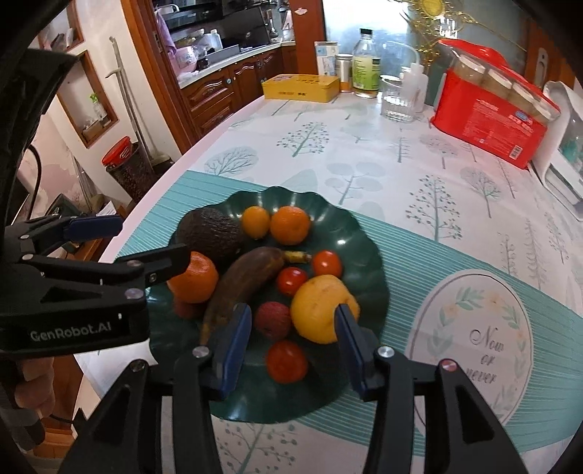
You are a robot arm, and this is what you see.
For this image, determine the depth of the spot at pixel <136, 301>. Use inches.
Answer: 2.5
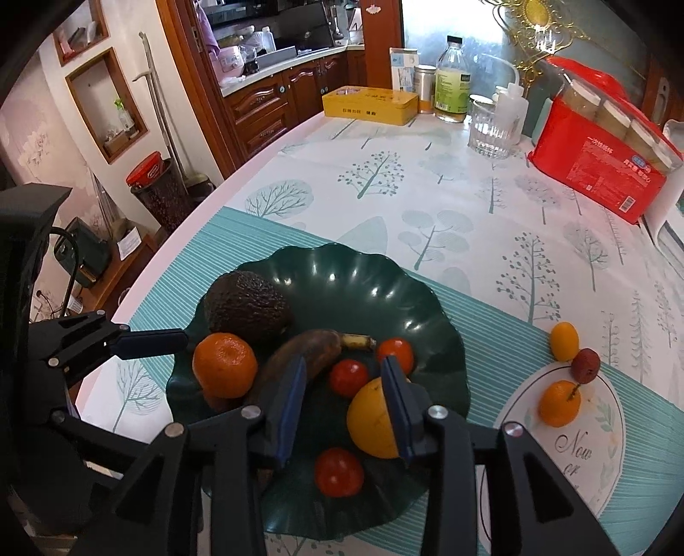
For this image, determine the depth of the spot at pixel <175, 202>. Use inches.
Answer: 39.8
